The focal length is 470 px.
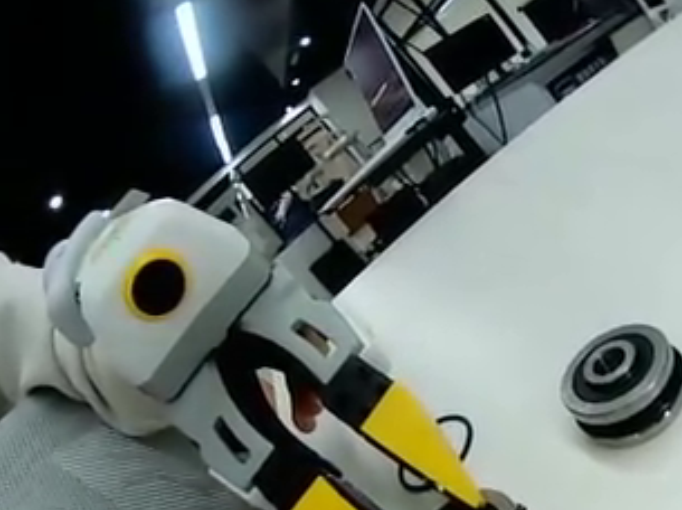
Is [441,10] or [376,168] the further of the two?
[441,10]

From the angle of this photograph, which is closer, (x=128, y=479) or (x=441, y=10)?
(x=128, y=479)

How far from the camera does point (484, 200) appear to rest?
1.689 feet

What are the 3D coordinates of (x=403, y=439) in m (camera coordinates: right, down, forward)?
(0.018, 0.057, 0.139)

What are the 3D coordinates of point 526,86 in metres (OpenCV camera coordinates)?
(0.808, -0.804, 1.970)

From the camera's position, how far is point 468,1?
13.208ft

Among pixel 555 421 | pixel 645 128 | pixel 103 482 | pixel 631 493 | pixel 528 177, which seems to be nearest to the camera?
pixel 631 493

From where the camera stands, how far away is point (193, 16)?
2.69 m

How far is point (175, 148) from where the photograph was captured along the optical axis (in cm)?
487.3

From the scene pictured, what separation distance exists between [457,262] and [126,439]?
30.1 cm

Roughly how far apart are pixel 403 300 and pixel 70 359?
282 mm

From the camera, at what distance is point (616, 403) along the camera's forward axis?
0.392ft

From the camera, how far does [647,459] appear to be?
0.11m

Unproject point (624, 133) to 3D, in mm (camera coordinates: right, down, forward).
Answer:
(252, -122, 371)

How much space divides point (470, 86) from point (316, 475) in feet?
9.32

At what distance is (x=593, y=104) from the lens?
0.55m

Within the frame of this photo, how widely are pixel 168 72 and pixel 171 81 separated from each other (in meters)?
0.16

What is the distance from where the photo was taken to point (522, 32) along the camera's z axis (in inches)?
146.53

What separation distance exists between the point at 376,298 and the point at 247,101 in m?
5.05

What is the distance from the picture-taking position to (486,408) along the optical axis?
20.0 cm

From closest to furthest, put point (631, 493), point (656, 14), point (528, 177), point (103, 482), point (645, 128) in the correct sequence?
point (631, 493)
point (103, 482)
point (645, 128)
point (528, 177)
point (656, 14)

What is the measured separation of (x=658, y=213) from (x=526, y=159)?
0.33m

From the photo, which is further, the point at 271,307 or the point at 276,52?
the point at 276,52
